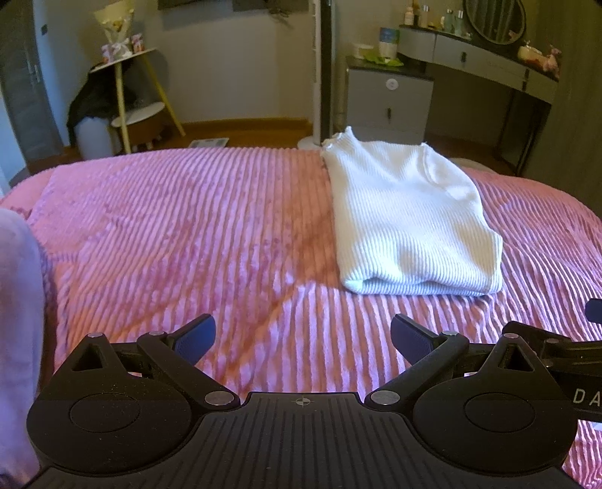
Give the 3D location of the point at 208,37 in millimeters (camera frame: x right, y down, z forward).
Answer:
(-566, -1292, 1307)

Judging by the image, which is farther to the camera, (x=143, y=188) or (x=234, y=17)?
(x=234, y=17)

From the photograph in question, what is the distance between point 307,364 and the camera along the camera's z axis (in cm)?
24.0

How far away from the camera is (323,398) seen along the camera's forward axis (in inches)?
2.50

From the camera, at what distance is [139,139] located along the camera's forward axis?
1.52 metres

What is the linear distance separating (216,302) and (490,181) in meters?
0.51

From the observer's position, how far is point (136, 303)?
0.29 metres

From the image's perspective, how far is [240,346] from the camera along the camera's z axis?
0.842 ft

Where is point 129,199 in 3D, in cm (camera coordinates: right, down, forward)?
(-30.2, -8.7, 42.8)

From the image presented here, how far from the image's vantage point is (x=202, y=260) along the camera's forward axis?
1.104 feet

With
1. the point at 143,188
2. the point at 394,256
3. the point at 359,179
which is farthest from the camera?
the point at 143,188

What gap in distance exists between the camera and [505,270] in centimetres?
31.1

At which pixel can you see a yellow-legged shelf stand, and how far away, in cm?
[120,94], 119.2 cm

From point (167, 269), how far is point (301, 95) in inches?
63.25

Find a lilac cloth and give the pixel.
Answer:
[16,320]

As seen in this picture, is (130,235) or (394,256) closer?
(394,256)

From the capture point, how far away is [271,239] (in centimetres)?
35.6

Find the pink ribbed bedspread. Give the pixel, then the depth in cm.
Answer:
(187, 233), 36.8 cm

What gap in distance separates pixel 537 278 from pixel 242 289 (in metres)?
0.39

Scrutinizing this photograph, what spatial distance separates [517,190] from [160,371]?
0.60 metres
